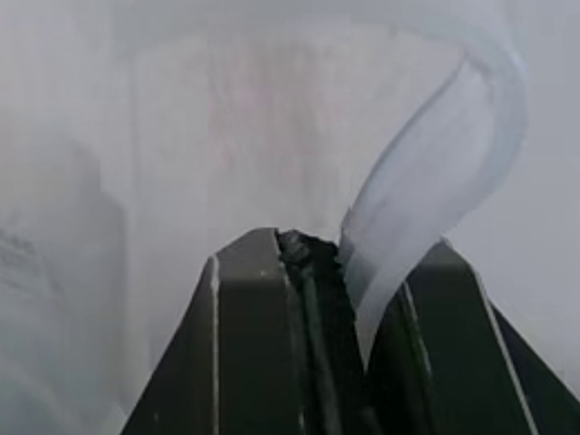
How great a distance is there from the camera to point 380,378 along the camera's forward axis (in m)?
0.066

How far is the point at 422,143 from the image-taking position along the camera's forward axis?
0.237 feet

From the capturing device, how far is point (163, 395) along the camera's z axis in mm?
63

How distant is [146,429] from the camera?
61 mm

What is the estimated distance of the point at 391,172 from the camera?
7.4 centimetres

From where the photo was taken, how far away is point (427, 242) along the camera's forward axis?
71 mm
